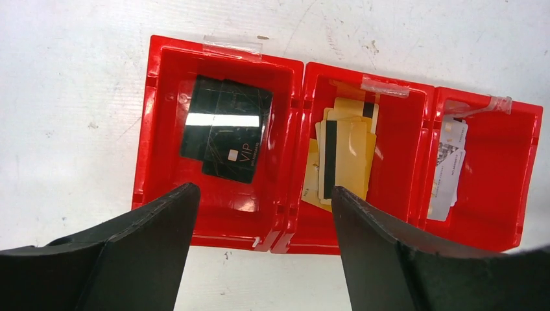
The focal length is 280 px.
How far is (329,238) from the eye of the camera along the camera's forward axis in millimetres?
291

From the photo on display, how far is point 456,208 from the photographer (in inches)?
13.67

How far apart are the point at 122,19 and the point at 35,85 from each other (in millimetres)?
104

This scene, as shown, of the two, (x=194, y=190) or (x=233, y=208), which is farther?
(x=233, y=208)

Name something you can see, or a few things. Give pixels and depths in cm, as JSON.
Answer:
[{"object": "red tray", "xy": [152, 129], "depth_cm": 22.0}, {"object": "dark cards", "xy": [227, 129], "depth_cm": 29.0}, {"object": "tan cards", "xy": [347, 159], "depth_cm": 31.7}]

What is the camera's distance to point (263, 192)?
306mm

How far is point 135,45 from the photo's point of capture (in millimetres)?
278

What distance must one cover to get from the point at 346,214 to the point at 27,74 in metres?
0.321

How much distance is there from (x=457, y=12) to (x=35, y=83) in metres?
0.465

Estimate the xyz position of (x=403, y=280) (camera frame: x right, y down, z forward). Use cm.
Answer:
(3.1, 2.9, 6.7)

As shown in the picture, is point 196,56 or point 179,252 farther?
point 196,56

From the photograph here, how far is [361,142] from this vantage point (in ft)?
1.044

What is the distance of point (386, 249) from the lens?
7.6 cm

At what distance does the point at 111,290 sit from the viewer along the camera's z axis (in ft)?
0.235

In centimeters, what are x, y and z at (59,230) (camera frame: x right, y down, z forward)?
(-21.6, 7.2, 28.1)

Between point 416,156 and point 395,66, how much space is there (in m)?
0.127

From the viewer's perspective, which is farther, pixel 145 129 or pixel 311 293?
pixel 311 293

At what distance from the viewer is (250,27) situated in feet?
0.965
